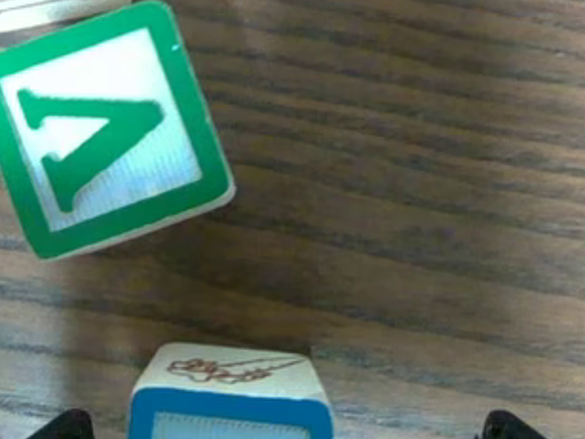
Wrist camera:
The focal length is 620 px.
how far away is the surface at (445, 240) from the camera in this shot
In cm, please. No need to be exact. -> 12
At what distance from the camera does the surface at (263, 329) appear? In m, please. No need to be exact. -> 0.12
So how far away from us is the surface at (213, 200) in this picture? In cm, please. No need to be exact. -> 9
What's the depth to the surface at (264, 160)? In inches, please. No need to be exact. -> 5
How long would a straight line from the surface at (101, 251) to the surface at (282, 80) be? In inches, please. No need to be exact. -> 2
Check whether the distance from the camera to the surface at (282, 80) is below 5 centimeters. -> no
